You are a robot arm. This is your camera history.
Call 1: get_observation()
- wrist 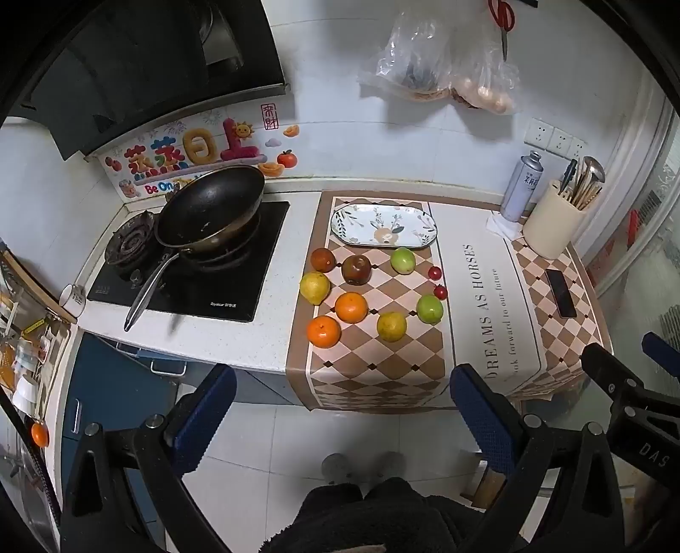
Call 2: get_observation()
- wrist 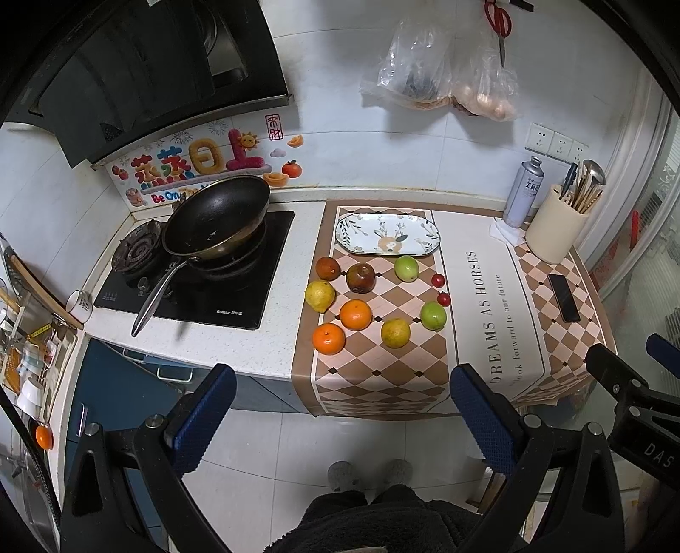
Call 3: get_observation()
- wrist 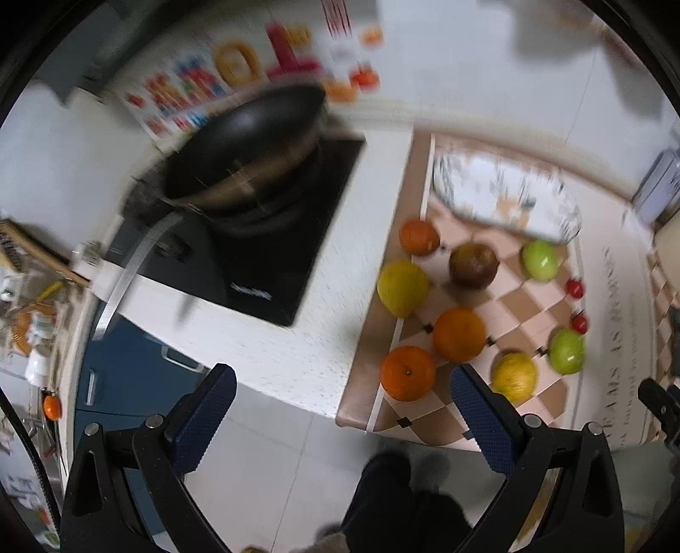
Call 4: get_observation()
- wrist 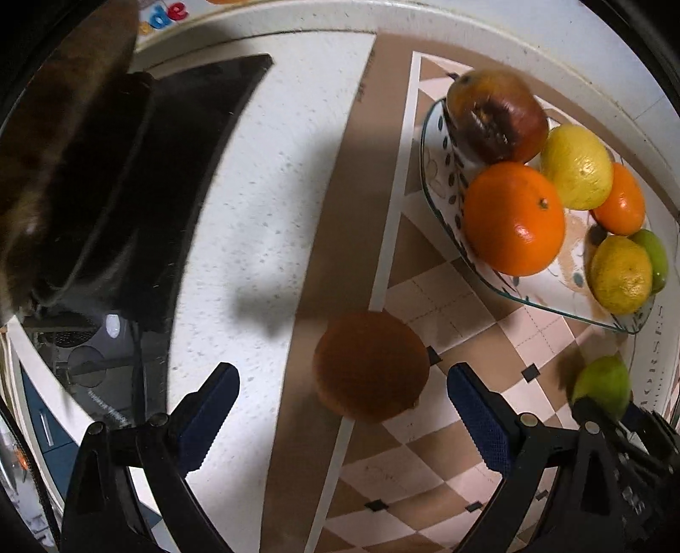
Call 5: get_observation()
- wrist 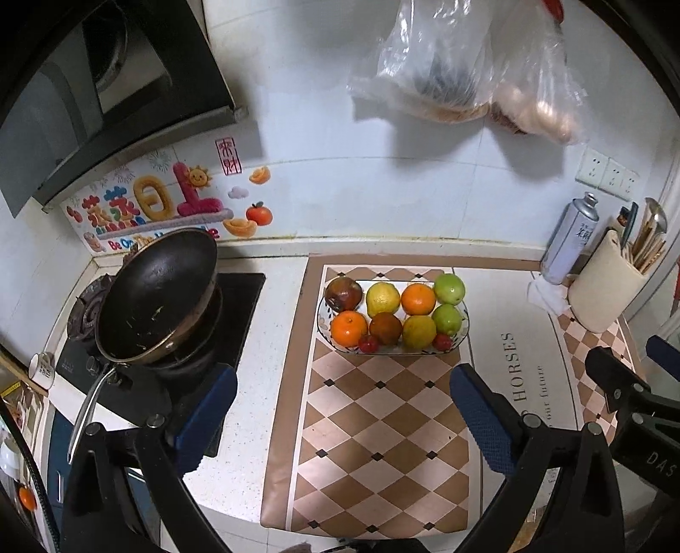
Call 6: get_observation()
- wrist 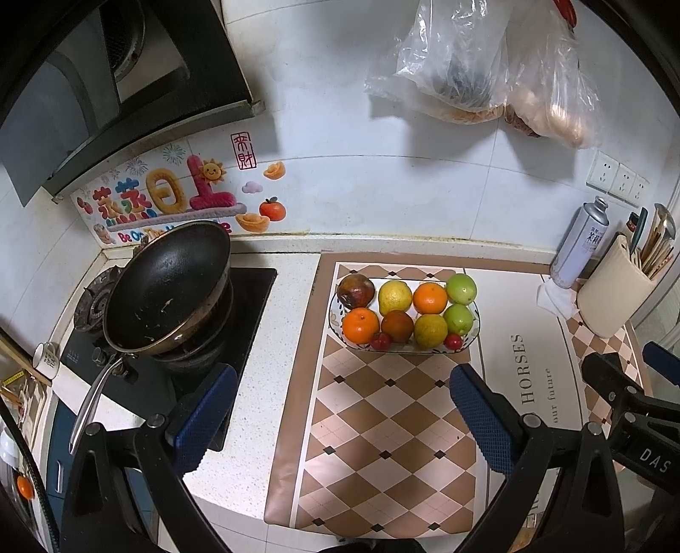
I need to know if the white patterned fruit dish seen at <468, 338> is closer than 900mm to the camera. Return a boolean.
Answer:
True
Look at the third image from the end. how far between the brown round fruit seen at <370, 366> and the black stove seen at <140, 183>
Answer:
Roughly 234mm
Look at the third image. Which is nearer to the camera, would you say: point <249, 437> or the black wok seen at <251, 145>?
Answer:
The black wok seen at <251, 145>
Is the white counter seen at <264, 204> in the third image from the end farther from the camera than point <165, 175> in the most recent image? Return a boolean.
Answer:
False
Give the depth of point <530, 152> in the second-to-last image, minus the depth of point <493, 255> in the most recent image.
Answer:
-198mm
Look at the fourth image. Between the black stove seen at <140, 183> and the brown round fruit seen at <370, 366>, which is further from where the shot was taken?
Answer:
The black stove
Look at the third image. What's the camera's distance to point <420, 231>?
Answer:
Roughly 316mm
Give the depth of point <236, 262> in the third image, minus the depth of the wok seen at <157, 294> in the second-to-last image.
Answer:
-72mm
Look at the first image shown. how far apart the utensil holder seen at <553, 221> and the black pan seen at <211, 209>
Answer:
Roughly 965mm
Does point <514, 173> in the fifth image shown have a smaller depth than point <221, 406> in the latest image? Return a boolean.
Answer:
False
